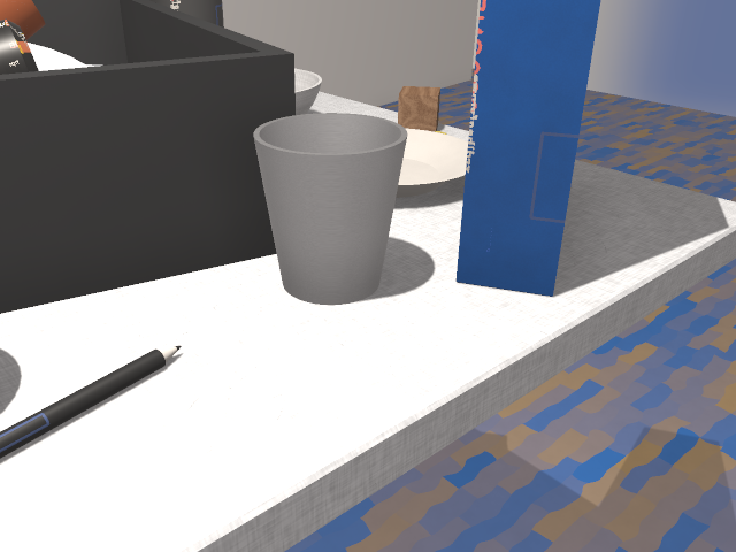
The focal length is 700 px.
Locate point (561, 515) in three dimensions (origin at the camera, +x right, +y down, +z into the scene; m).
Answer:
(0.407, 0.506, 1.491)

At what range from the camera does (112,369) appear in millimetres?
319

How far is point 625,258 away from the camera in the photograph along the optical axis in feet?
1.437

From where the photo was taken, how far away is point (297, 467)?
0.266 metres

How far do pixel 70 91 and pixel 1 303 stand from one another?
4.65 inches

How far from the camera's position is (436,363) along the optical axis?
330mm

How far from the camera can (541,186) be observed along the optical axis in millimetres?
365

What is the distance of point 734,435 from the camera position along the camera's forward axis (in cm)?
174.3

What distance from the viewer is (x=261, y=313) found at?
14.50 inches

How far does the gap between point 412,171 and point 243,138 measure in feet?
0.671

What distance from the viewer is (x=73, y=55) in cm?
67.6

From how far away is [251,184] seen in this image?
405 mm

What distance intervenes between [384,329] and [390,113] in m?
0.443

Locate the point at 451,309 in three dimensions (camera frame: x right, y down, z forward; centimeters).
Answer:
(4.4, 1.8, 37.6)

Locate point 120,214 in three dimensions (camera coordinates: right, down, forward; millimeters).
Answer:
(-135, -33, 373)
